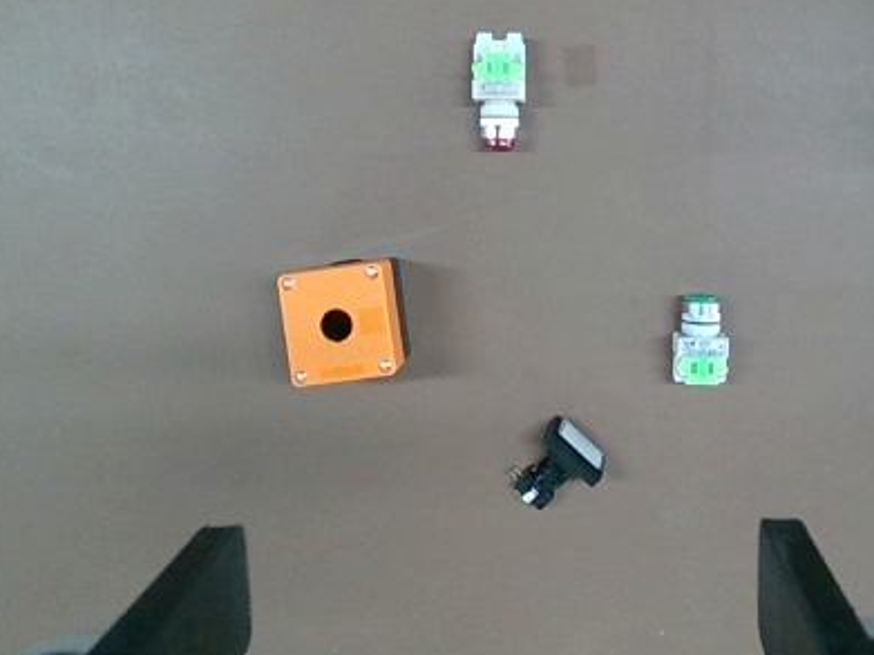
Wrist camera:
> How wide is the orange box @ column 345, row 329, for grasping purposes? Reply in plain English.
The orange box @ column 345, row 329: about 3.1 inches.
